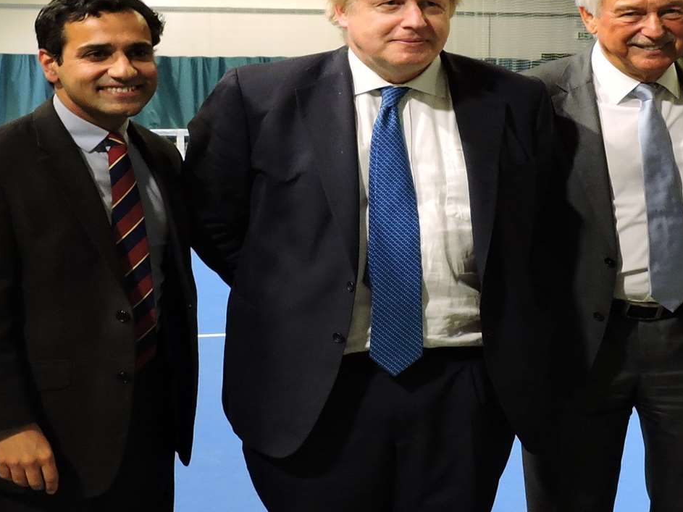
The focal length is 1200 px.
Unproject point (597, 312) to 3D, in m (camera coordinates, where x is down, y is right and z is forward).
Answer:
(0.12, 0.55, 2.54)

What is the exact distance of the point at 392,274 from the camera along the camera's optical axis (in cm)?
222

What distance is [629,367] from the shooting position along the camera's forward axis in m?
2.60

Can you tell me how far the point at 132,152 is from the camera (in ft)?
7.97

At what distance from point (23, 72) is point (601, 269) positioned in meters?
16.9

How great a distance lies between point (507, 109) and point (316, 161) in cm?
40

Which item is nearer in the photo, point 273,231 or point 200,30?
point 273,231

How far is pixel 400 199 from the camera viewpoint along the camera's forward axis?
2232mm

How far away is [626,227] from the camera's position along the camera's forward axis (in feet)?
8.51

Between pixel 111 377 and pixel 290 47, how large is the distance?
58.5ft

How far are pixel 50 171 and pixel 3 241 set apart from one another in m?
0.16

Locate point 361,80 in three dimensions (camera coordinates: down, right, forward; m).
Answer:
(-0.34, 0.04, 2.32)

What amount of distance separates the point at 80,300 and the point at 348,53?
2.32 ft

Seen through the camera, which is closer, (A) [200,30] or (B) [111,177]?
(B) [111,177]

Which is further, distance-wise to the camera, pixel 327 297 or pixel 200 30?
pixel 200 30

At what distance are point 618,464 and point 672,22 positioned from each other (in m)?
1.00

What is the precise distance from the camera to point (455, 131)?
2.31 meters

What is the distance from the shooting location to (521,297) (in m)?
2.26

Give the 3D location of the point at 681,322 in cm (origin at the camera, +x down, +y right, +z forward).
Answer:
(14, 74, 258)

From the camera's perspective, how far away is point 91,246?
224cm

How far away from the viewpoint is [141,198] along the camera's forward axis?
2.37 m
